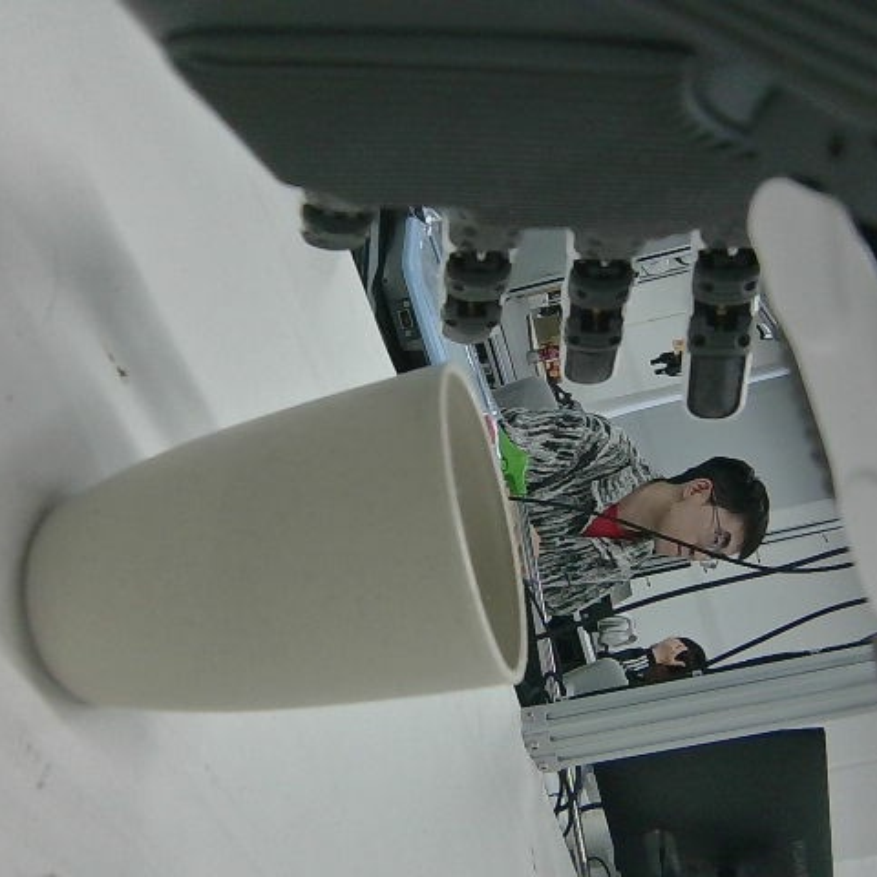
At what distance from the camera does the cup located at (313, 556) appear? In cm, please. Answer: 17.0 centimetres
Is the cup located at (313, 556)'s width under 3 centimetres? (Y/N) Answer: N
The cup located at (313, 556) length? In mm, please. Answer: 117 millimetres
